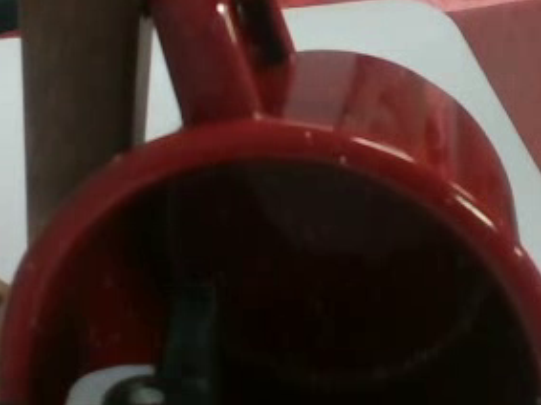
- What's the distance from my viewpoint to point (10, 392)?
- Approximately 20.2 centimetres.
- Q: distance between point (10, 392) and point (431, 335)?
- They're about 10.5 centimetres apart.
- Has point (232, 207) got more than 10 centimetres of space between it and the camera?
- yes
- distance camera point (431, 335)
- Depth: 26.8 centimetres.
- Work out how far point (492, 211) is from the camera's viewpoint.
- It's about 18.8 centimetres away.
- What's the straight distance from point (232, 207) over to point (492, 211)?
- roughly 8.9 centimetres
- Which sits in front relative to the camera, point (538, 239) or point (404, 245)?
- It looks like point (404, 245) is nearer.
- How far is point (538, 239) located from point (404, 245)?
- ~30.6 centimetres
